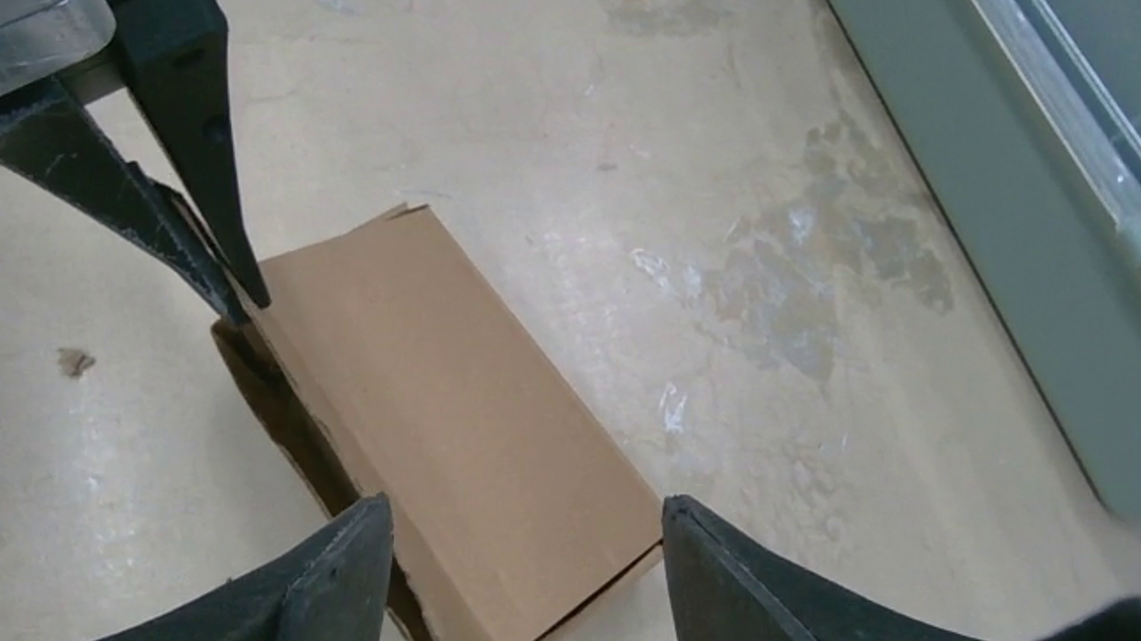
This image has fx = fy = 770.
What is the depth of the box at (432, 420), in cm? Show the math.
Physical size ≈ 17.4 cm
Edges: (317, 244), (568, 627)
Apparent size = √((568 − 317)² + (627 − 244)²) = 458 px
Distance = focal length × physical size ÷ apparent size = 770 × 17.4 ÷ 458 = 29.3 cm
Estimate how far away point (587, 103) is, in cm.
43.1
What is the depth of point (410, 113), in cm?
41.8
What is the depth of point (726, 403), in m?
0.37
